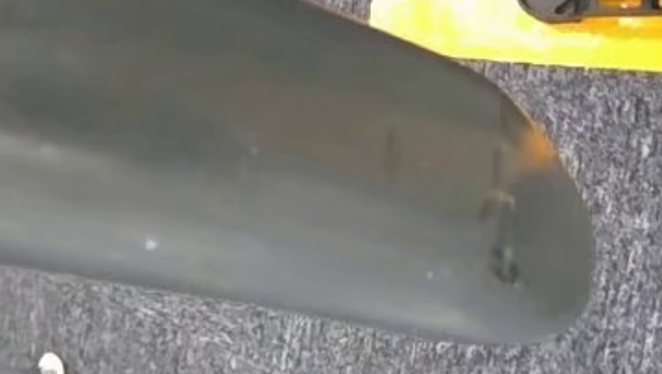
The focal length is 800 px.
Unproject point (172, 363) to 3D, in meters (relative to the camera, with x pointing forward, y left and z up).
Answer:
(0.803, 0.164, -0.183)

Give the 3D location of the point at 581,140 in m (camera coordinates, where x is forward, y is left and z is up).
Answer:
(0.580, -0.180, 0.032)

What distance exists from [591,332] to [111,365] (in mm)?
523

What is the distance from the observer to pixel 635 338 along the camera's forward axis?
550mm

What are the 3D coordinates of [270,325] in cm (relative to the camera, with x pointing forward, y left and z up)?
(73.4, 5.7, -13.0)

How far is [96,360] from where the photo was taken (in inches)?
34.14

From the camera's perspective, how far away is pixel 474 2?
2.078 feet

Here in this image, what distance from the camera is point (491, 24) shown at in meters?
0.626

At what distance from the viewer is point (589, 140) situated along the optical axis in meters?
0.578

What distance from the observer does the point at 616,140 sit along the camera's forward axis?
1.859ft

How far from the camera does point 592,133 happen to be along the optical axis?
0.576 m

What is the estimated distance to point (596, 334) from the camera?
0.564 metres

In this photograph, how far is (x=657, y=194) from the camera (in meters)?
0.548

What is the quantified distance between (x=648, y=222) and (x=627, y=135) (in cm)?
6.2
